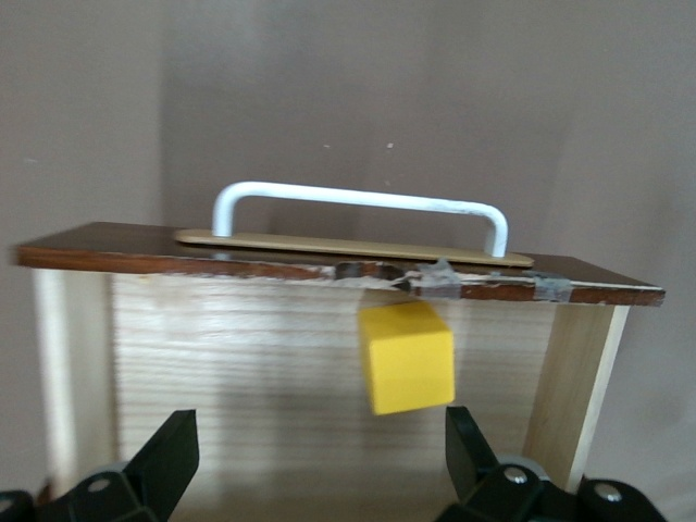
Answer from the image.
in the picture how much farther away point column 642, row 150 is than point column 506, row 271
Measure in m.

Close to 0.173 m.

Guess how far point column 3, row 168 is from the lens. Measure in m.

I'd say 0.331 m.

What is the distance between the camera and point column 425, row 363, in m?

Depth: 0.234 m.

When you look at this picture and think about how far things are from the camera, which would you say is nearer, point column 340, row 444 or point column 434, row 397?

Point column 434, row 397 sits closer.

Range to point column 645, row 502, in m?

Roughly 0.094 m.

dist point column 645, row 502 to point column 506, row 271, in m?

It comes to 0.143 m.

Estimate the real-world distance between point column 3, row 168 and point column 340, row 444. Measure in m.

Roughly 0.339 m in a straight line.

